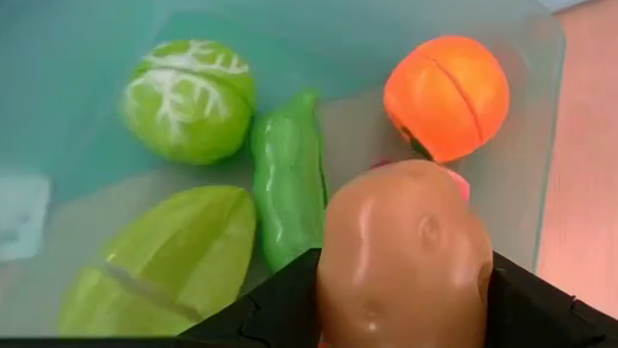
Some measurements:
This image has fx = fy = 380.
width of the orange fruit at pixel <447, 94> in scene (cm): 4.7
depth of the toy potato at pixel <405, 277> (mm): 77
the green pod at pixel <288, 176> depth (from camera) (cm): 14.5
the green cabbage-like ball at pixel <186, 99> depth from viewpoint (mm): 136
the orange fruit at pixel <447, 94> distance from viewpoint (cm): 15.2
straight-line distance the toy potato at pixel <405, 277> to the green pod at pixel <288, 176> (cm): 8.1
